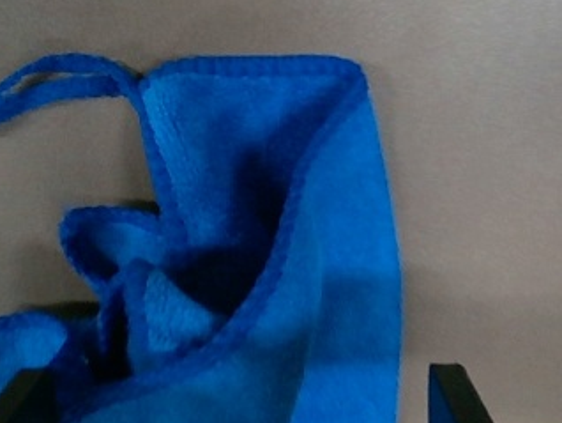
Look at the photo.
camera-to-point (168, 160) distance:
0.167 m
point (211, 307) depth from viewpoint:
0.177 m
point (255, 126) distance from viewpoint:
0.168 m
camera depth of point (363, 399):
0.183 m
point (211, 307) distance from point (432, 131):
0.073 m
